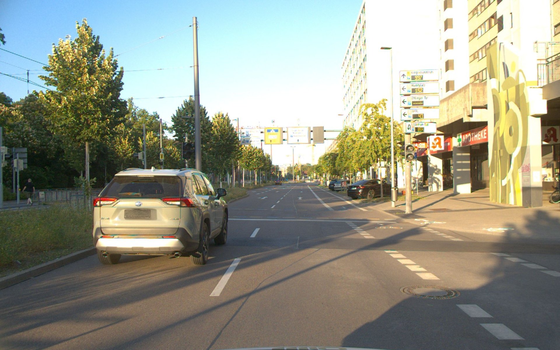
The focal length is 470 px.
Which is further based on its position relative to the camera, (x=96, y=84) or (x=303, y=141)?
(x=303, y=141)

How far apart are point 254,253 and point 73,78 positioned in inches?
367

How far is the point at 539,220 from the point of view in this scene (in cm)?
1606

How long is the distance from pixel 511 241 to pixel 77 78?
44.4 feet

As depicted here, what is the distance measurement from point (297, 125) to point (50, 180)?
3401 centimetres

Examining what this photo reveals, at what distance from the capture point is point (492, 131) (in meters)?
26.0

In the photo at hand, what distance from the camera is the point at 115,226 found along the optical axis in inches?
282

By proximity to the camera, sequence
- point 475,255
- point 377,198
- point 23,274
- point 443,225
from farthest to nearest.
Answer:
point 377,198
point 443,225
point 475,255
point 23,274

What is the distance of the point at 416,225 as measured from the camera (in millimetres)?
16392

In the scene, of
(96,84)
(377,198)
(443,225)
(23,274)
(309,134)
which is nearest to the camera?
(23,274)

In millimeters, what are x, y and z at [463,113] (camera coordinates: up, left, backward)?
(3535, -11199, -29569)

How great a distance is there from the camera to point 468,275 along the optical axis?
23.9 ft

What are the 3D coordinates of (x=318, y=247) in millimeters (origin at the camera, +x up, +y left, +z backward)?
(-1600, -768, -10509)

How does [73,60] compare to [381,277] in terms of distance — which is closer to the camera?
[381,277]

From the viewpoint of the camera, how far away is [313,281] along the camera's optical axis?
272 inches

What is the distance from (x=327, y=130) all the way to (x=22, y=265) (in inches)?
1963

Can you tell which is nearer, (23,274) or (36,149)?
(23,274)

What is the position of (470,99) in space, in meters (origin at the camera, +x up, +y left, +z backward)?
(4.17, -11.16, -28.30)

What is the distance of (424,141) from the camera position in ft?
142

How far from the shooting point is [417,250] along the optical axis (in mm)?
9966

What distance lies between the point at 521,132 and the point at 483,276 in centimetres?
1783

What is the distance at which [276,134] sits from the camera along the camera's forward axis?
55.9 metres

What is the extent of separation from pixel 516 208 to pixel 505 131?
17.0 ft
